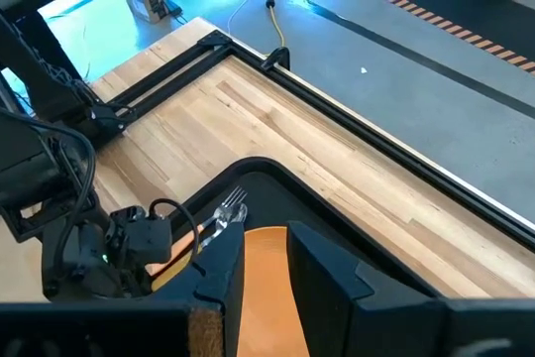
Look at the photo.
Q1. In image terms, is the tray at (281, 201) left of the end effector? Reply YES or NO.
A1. NO

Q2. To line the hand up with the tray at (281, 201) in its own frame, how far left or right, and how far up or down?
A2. Right: 6.4 cm, down: 17.3 cm

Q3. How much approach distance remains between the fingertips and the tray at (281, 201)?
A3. Roughly 40.5 cm

